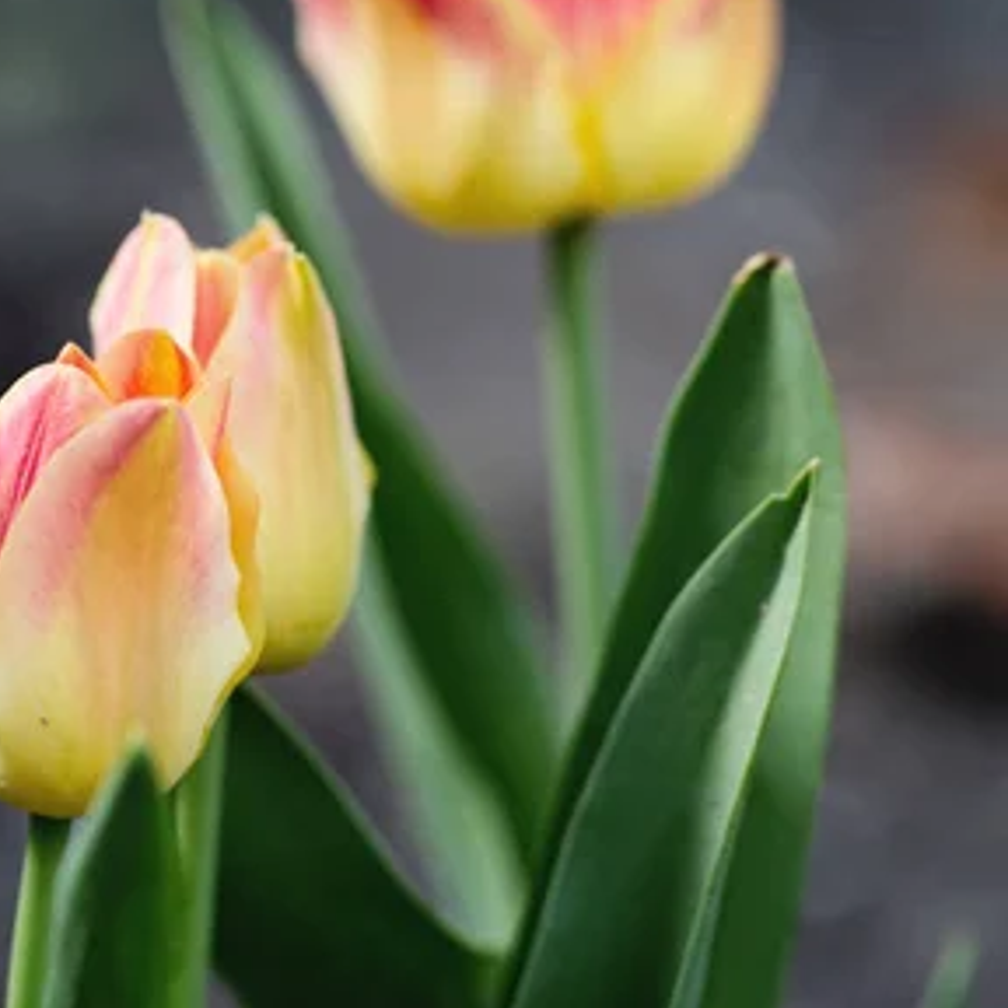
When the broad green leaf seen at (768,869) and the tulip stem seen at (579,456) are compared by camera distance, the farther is the tulip stem.
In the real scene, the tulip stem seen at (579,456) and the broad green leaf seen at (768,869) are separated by 103 mm, point to point.
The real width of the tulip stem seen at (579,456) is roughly 8 mm.
